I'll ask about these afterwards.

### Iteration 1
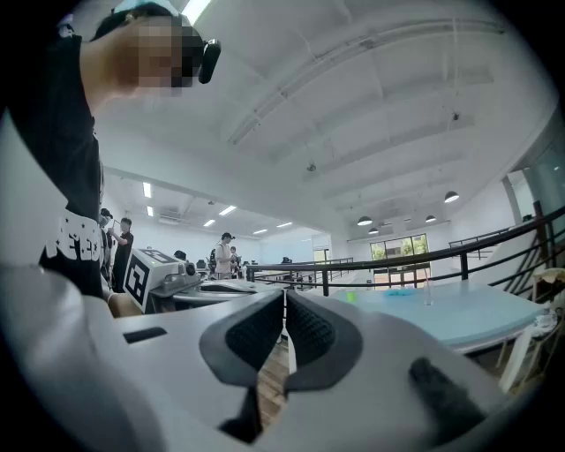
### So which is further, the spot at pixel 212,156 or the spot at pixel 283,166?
The spot at pixel 283,166 is further.

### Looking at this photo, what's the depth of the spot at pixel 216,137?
It's roughly 2.38 meters from the lens.


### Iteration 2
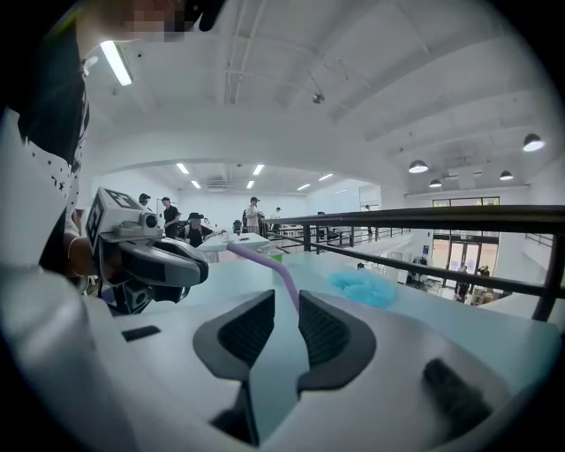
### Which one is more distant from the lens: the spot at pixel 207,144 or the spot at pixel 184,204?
The spot at pixel 184,204 is further away.

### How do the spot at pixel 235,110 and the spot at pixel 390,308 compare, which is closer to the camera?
The spot at pixel 390,308 is nearer the lens.

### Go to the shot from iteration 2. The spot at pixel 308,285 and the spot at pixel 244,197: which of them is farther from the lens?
The spot at pixel 244,197, I'd say.


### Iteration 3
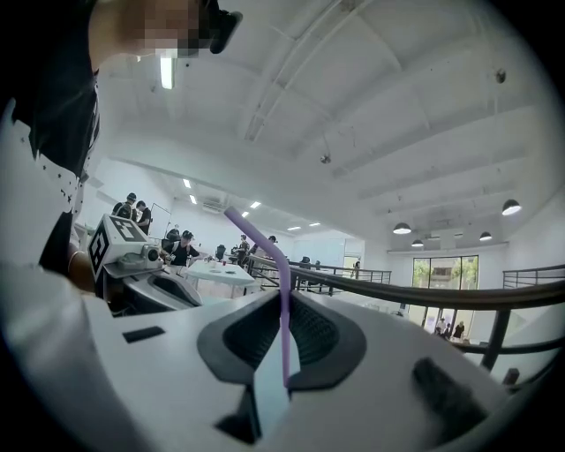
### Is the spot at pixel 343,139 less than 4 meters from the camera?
Yes

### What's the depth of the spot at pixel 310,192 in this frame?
Its depth is about 3.65 meters.


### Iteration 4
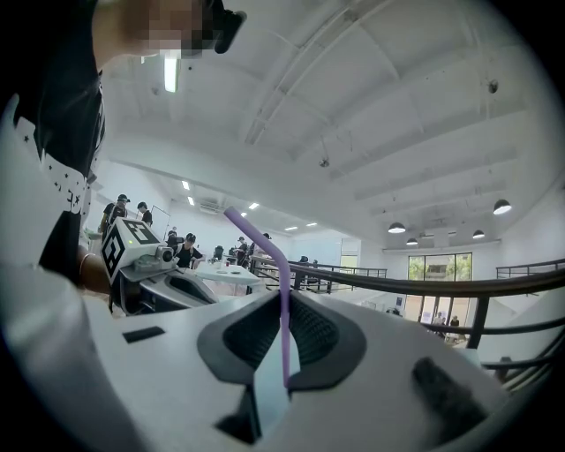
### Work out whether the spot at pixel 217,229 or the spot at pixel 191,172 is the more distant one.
The farther one is the spot at pixel 217,229.

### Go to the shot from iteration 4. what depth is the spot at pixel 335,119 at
The camera is 2.20 meters from the spot at pixel 335,119.

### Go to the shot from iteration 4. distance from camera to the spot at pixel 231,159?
It's roughly 2.75 meters from the lens.

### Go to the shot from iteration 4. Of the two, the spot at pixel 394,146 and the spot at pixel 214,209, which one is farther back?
The spot at pixel 214,209 is farther.

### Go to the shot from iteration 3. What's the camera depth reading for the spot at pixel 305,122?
I'd say 2.38 meters.

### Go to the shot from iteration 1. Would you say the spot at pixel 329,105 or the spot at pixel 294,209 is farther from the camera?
The spot at pixel 294,209 is the farther one.

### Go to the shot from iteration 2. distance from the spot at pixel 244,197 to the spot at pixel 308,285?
approx 6.12 meters

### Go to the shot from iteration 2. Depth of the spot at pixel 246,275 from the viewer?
About 0.60 meters.

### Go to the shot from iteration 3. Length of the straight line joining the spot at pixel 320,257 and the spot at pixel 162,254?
Best guess: 5.15 meters.

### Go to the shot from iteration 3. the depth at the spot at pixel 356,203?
That's 4.60 meters.

